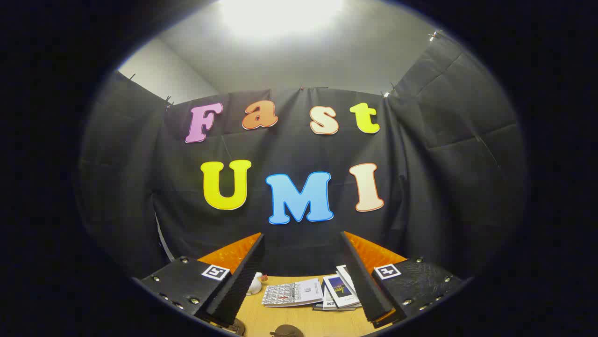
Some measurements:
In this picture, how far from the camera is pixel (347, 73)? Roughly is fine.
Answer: Roughly 157 centimeters.
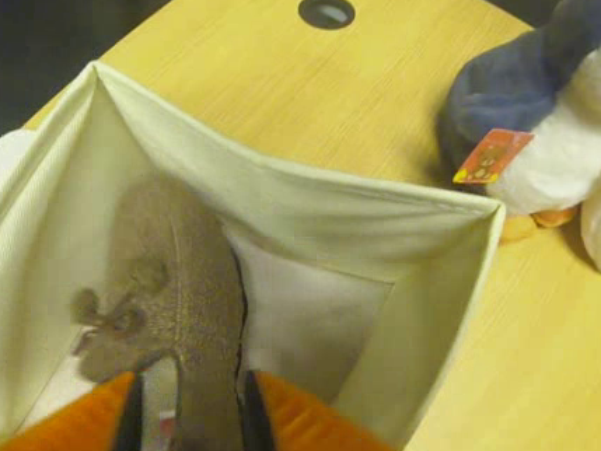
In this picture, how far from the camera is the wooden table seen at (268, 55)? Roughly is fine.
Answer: Roughly 39 centimeters.
